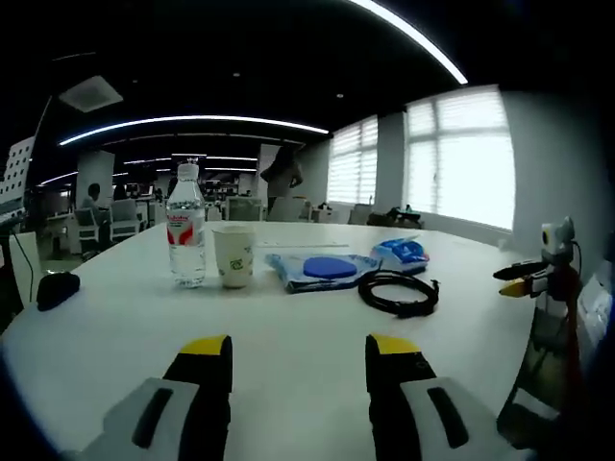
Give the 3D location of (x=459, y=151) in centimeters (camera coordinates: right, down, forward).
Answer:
(189.6, -113.1, 175.0)

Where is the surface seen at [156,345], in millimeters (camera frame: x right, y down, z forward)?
(-140, 96, 136)

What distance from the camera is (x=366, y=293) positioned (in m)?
0.285

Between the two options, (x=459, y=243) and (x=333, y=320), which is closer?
(x=333, y=320)

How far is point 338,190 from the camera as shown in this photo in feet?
15.207

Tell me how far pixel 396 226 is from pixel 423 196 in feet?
2.153

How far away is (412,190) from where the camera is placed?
8.546 ft

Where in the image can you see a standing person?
(285,173)

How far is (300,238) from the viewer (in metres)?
0.712

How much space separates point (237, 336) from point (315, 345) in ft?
0.253

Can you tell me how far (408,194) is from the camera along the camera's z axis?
2.683 metres

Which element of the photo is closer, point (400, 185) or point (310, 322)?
point (310, 322)

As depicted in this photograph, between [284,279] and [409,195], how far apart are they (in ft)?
9.645

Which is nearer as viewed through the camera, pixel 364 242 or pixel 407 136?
pixel 364 242

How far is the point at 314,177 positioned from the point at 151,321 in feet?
19.301

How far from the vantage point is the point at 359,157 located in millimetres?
3876

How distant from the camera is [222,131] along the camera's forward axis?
4629 mm

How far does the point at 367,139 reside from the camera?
3.621m
